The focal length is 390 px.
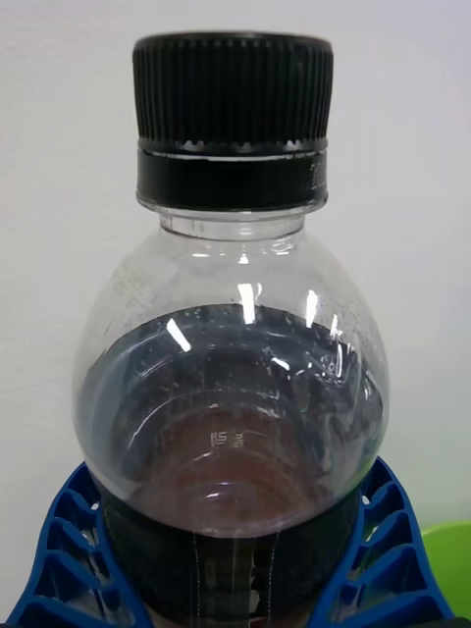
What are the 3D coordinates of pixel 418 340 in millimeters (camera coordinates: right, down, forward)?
(119, 15, 247)

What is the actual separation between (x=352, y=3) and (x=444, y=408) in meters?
0.267

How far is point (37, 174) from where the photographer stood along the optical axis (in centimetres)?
21.8

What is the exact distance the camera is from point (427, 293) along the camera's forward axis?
0.795 feet

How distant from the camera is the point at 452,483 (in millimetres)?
283

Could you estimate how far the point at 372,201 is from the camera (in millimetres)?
237

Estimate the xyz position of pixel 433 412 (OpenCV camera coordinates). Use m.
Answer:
(0.137, 0.066, 0.263)

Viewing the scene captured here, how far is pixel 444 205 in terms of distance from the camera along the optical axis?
238mm

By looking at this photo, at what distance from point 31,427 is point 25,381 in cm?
2.8

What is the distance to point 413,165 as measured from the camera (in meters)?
0.239

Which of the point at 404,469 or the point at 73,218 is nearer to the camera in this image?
the point at 73,218

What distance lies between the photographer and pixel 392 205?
23.8 cm

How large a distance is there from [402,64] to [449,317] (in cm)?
16.2

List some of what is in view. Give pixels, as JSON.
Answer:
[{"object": "bottle", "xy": [232, 392]}, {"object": "black cap", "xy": [232, 118]}]

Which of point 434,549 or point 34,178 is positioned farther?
point 434,549

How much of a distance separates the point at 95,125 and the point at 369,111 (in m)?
0.165

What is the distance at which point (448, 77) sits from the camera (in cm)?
23.9
